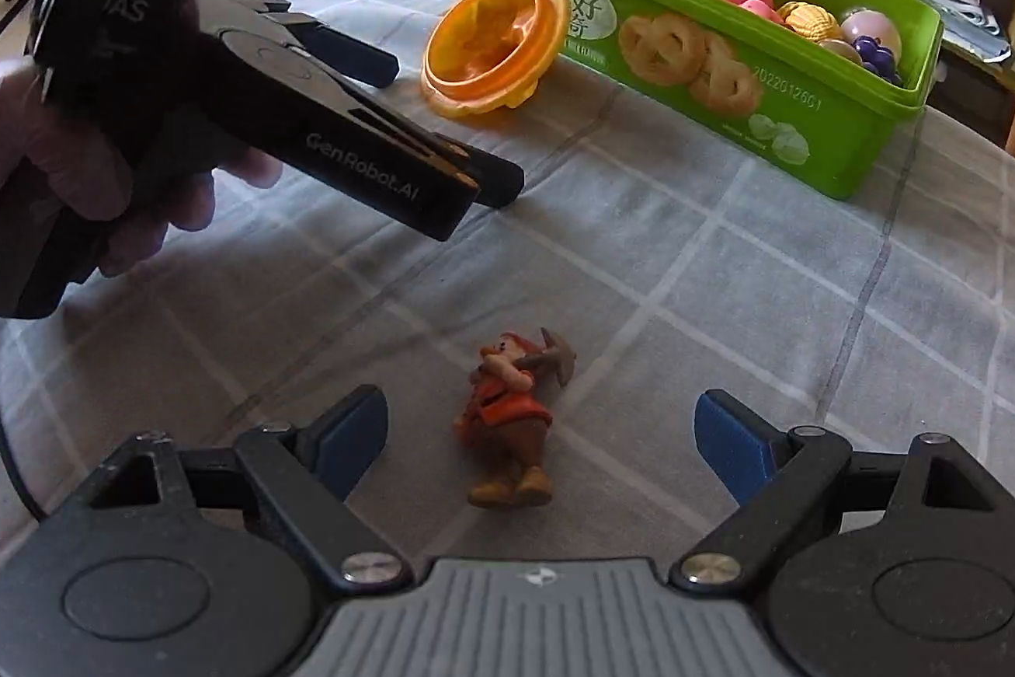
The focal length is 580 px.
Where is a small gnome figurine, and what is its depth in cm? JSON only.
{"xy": [502, 426], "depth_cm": 14.5}
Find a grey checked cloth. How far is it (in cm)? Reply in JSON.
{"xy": [955, 299], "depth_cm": 21.1}
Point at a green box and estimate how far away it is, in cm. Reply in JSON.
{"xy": [826, 116], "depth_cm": 22.7}
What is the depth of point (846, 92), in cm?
20.8
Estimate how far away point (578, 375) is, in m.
0.18
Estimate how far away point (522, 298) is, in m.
0.20
